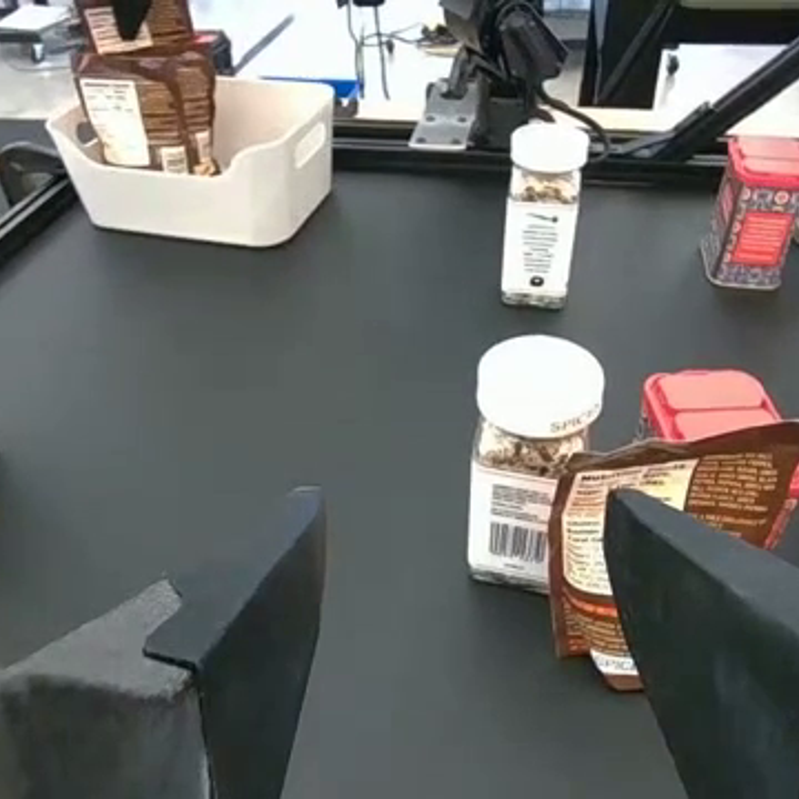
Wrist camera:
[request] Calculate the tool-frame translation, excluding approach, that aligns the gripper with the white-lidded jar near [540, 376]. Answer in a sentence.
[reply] Move 0.041m right and 0.023m down.
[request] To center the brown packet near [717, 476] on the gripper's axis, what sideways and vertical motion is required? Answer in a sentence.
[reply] Go 0.093m right and 0.044m down.
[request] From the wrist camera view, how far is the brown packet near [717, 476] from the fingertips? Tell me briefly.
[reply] Roughly 0.153m.
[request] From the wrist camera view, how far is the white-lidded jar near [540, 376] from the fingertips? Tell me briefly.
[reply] Roughly 0.159m.
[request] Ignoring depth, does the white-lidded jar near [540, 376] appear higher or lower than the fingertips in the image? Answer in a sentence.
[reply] In the image, the white-lidded jar near [540, 376] appears higher than the fingertips.
